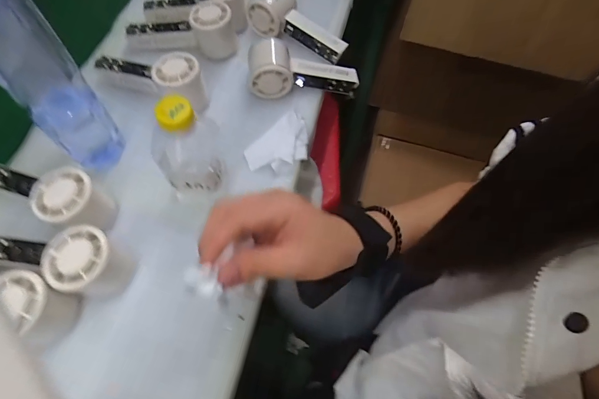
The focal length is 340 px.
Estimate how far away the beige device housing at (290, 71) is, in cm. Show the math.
Edge pixels: (248, 76), (357, 73)
Real span ≈ 14.7 cm
Span in pixels = √((357 − 248)² + (76 − 73)²) = 109 px
Distance = focal length × real span / span in pixels = 340 × 14.7 / 109 = 45.9 cm
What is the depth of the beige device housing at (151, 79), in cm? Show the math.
Edge pixels: (95, 61), (208, 100)
Real span ≈ 15.2 cm
Span in pixels = √((208 − 95)² + (100 − 61)²) = 120 px
Distance = focal length × real span / span in pixels = 340 × 15.2 / 120 = 43.1 cm
